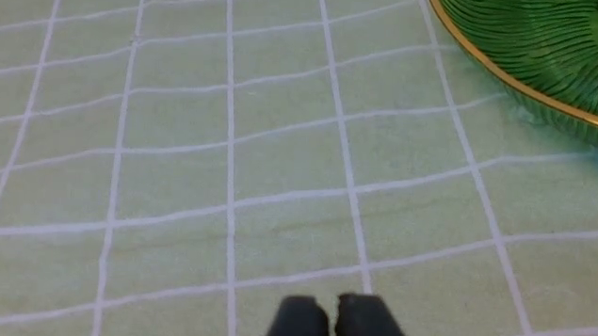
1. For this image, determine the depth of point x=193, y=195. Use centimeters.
34.1 centimeters
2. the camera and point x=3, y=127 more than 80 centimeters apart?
no
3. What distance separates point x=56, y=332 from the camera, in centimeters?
29.8 centimeters
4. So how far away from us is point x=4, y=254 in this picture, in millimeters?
329 millimeters
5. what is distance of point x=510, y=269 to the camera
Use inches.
11.5 inches
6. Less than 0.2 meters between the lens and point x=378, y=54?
no
